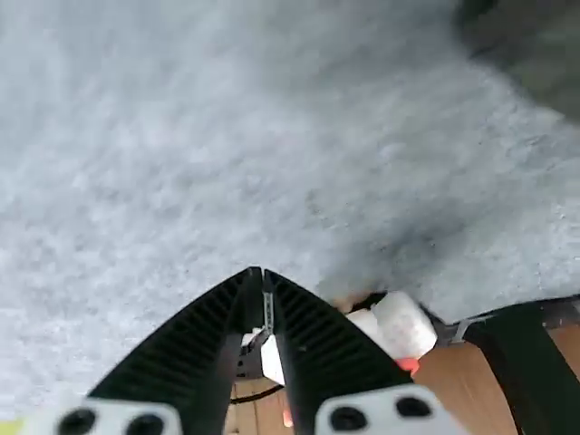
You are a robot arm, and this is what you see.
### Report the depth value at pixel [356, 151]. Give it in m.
0.188 metres

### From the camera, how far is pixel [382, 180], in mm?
204 millimetres

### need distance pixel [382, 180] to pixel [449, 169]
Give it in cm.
3.2 centimetres

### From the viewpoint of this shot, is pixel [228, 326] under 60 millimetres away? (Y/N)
N

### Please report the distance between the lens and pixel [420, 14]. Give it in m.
0.146 metres

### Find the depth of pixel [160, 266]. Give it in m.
0.217 metres

